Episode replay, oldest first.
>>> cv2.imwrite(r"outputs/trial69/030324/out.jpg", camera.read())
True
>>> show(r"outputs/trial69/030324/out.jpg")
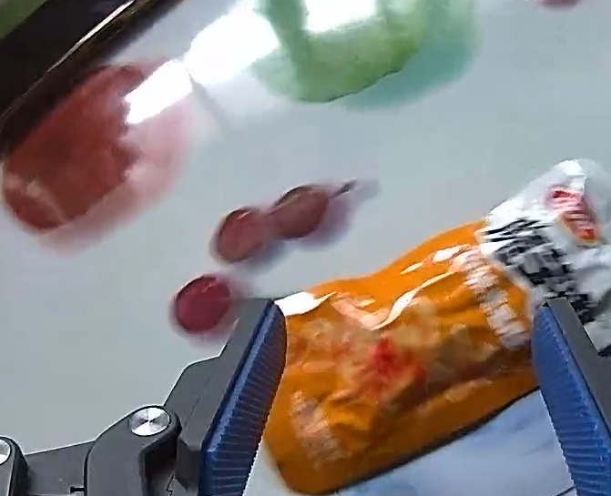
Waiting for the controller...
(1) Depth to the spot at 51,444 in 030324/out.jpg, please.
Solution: In camera coordinates, the spot at 51,444 in 030324/out.jpg has a depth of 16.2 cm.
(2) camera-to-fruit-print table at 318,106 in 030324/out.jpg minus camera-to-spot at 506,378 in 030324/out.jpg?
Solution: The distance from the camera to the fruit-print table at 318,106 in 030324/out.jpg minus the distance to the spot at 506,378 in 030324/out.jpg comes out to 6.2 cm.
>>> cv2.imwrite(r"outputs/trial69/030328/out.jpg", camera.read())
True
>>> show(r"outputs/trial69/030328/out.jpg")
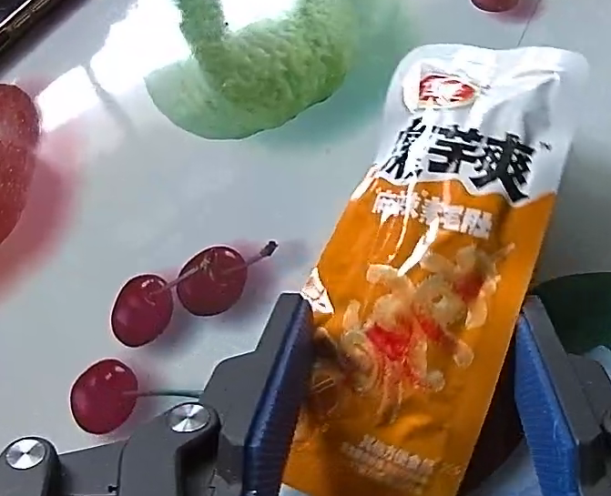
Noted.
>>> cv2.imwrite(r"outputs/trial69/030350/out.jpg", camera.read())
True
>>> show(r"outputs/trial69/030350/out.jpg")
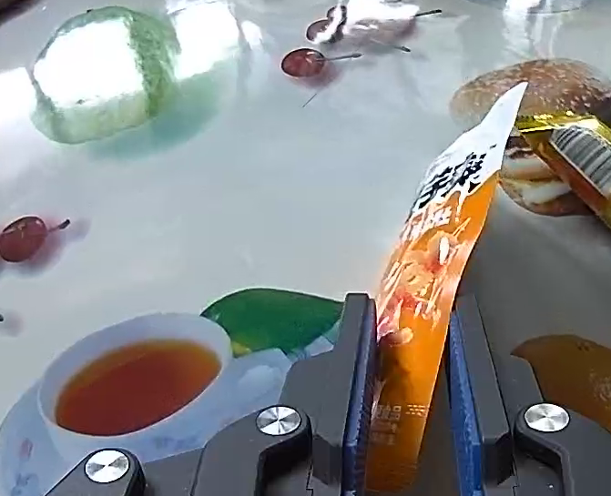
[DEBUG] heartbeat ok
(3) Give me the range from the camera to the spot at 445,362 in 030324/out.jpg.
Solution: The camera depth at the spot at 445,362 in 030324/out.jpg is 13.4 cm.
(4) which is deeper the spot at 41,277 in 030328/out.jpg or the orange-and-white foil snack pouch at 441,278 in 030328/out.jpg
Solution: Of the two, the spot at 41,277 in 030328/out.jpg and the orange-and-white foil snack pouch at 441,278 in 030328/out.jpg, the farther is the spot at 41,277 in 030328/out.jpg.
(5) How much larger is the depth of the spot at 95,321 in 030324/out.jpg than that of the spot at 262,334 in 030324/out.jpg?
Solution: The extra depth of the spot at 95,321 in 030324/out.jpg over the spot at 262,334 in 030324/out.jpg is 6.9 cm.
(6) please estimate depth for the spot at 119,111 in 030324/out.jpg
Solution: Seen from the camera, the spot at 119,111 in 030324/out.jpg lies at a depth of 22.2 cm.
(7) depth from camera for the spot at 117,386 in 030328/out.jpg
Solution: The range from the camera to the spot at 117,386 in 030328/out.jpg is 13.4 cm.
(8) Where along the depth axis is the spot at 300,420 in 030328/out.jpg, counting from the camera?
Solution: The estimated depth of the spot at 300,420 in 030328/out.jpg from the camera is 11.2 cm.
